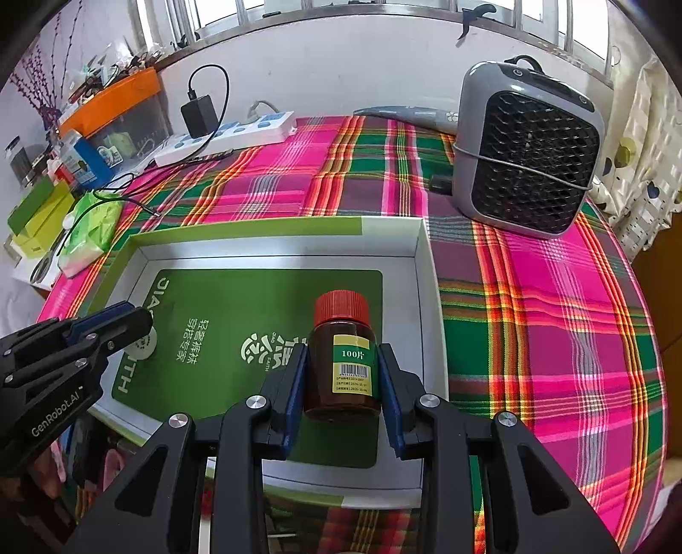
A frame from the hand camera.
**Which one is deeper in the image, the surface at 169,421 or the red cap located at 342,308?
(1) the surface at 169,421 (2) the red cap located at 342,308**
(2) the red cap located at 342,308

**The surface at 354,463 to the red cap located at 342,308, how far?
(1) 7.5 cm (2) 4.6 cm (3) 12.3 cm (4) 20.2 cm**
(1) 7.5 cm

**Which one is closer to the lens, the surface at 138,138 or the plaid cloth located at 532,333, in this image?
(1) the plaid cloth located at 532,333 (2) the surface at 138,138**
(1) the plaid cloth located at 532,333

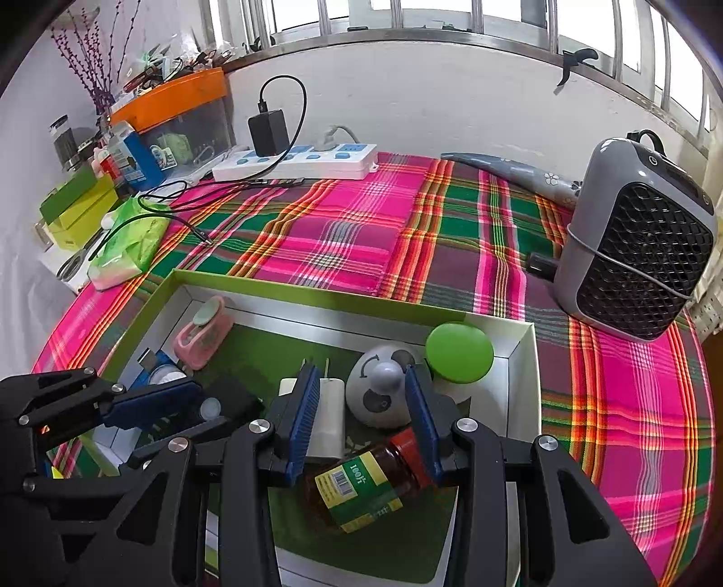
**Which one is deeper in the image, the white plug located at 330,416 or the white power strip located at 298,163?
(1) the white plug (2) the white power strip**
(2) the white power strip

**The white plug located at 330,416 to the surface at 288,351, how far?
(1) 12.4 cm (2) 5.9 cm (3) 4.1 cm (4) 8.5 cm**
(2) 5.9 cm

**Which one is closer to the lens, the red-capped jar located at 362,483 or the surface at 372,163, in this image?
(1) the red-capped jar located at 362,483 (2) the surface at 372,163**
(1) the red-capped jar located at 362,483

